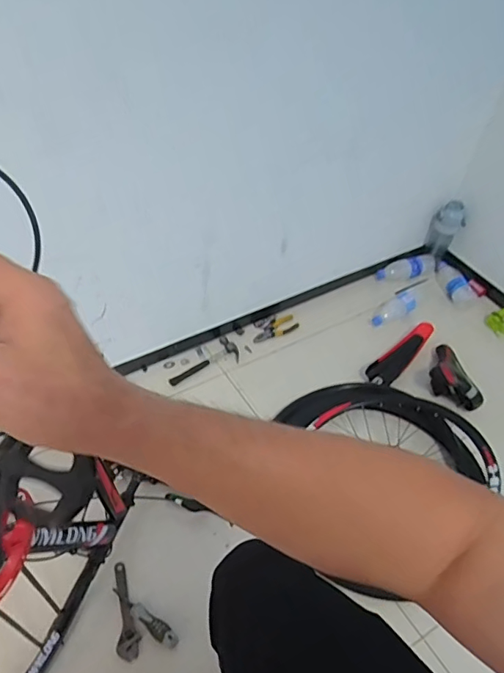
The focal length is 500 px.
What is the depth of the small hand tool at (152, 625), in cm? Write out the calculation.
Edges: (132, 604), (176, 646)
True size across the view ≈ 12.4 cm
Size in the image = sqrt((176 - 132)^2 + (646 - 604)^2) = 61 px
Depth = focal length * true size / size in the image = 500 * 12.4 / 61 = 101.6 cm
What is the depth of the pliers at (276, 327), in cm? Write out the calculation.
Edges: (253, 339), (299, 325)
True size across the view ≈ 14.9 cm
Size in the image = sqrt((299 - 253)^2 + (339 - 325)^2) = 48 px
Depth = focal length * true size / size in the image = 500 * 14.9 / 48 = 155.2 cm
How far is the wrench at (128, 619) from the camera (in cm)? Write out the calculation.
Edges: (124, 563), (126, 661)
True size across the view ≈ 20.4 cm
Size in the image = sqrt((126 - 124)^2 + (661 - 563)^2) = 98 px
Depth = focal length * true size / size in the image = 500 * 20.4 / 98 = 104.1 cm
